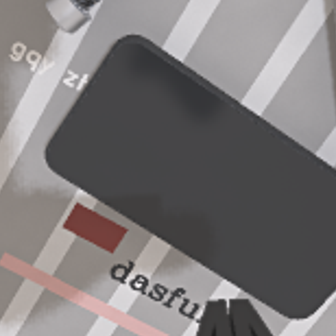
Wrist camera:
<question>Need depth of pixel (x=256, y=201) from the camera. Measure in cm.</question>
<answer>I'd estimate 23 centimetres.</answer>
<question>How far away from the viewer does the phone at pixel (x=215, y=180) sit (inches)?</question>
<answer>9 inches, roughly.</answer>
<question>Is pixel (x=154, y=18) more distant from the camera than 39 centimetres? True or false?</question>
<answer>False.</answer>
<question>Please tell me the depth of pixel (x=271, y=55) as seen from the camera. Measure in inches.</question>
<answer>8 inches.</answer>
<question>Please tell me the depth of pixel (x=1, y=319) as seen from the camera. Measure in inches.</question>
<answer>Somewhere near 11 inches.</answer>
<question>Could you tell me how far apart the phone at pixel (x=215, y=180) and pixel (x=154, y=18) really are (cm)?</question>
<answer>Around 7 centimetres, point to point.</answer>
